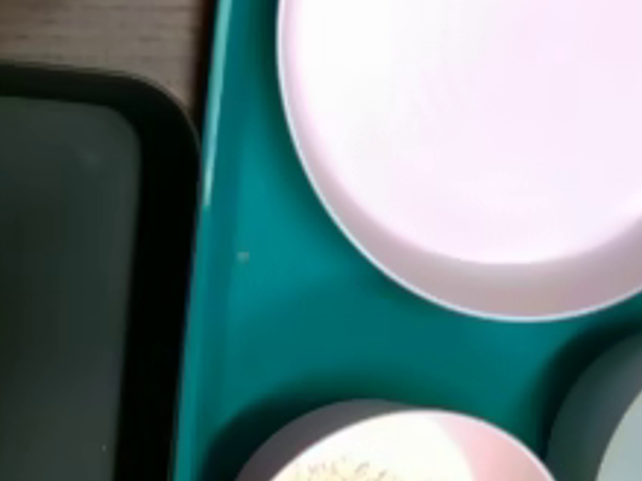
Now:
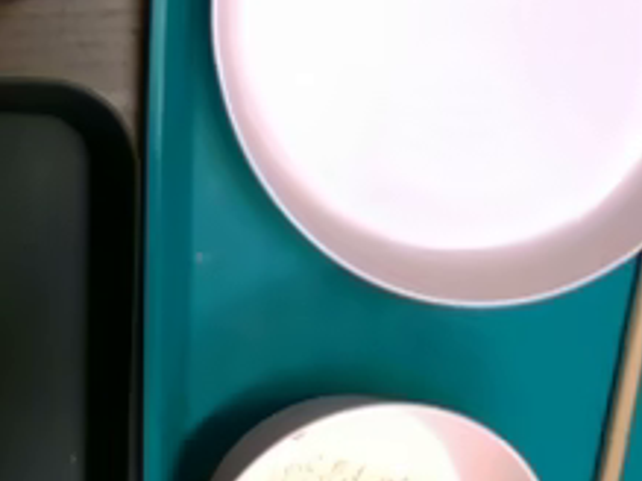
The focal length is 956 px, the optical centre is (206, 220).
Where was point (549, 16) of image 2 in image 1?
[594, 43]
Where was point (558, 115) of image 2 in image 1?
[595, 140]
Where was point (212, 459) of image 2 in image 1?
[240, 457]
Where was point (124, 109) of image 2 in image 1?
[184, 106]
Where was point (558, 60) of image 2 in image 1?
[599, 86]
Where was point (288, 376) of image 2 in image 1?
[319, 379]
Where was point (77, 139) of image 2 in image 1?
[132, 132]
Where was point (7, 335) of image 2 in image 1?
[48, 322]
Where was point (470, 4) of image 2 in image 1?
[520, 26]
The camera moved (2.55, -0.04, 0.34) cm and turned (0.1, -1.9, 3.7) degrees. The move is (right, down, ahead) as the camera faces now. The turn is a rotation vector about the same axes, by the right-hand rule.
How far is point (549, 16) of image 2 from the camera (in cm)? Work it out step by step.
Same point in image 1: (594, 43)
Lens distortion: small
Without the rotation = (594, 43) rotated by (-0.1, 1.9, -3.7) degrees = (619, 16)
Shift in x = 619 − 549 = 70 px
Pixels from centre = 619 − 206 = 413 px
Depth = (focal length × move right − pixels from centre × move ahead) ÷ shift = (956 × 2.55 − 413 × 0.34) ÷ 70 = (2437.8 − 140.42) ÷ 70 = 2297.38 ÷ 70 = 32.8 cm
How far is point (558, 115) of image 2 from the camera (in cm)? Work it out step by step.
Same point in image 1: (595, 140)
Lens distortion: small
Without the rotation = (595, 140) rotated by (-0.1, 1.9, -3.7) degrees = (626, 114)
Shift in x = 626 − 558 = 68 px
Pixels from centre = 626 − 206 = 420 px
Depth = (focal length × move right − pixels from centre × move ahead) ÷ shift = (956 × 2.55 − 420 × 0.34) ÷ 68 = (2437.8 − 142.8) ÷ 68 = 2295 ÷ 68 = 33.8 cm
